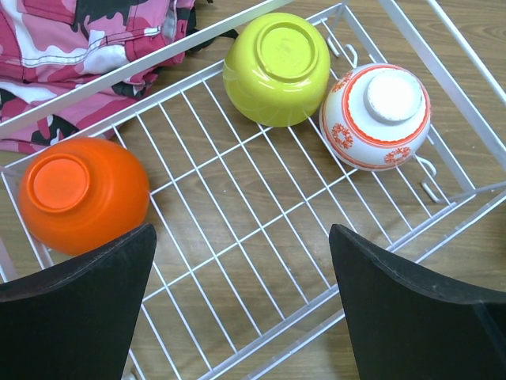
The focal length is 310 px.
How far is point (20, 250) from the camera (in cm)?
32.2
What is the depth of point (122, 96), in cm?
34.9
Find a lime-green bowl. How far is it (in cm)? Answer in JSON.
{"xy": [277, 66], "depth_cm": 27.9}
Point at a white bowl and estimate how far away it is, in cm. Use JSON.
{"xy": [375, 119], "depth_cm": 27.9}
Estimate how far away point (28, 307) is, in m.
0.068
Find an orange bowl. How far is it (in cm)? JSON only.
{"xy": [83, 194], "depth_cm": 23.9}
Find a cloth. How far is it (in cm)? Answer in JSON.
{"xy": [80, 40], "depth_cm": 34.0}
